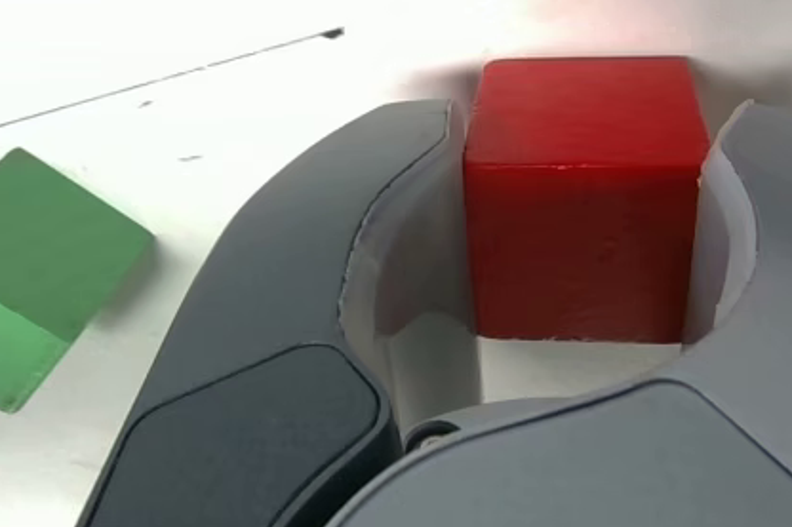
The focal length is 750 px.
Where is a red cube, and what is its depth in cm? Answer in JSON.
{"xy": [583, 196], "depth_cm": 11.5}
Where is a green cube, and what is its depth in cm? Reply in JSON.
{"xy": [4, 273], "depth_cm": 16.5}
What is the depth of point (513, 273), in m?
0.124
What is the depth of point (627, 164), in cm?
11.3
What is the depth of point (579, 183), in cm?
11.4
